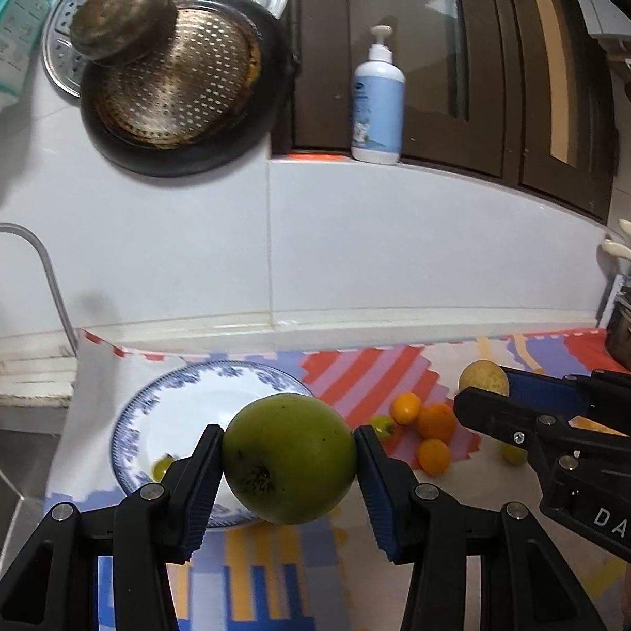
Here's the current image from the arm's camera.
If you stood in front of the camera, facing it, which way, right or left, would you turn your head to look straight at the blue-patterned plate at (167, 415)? right
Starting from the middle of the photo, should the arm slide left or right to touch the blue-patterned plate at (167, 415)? left
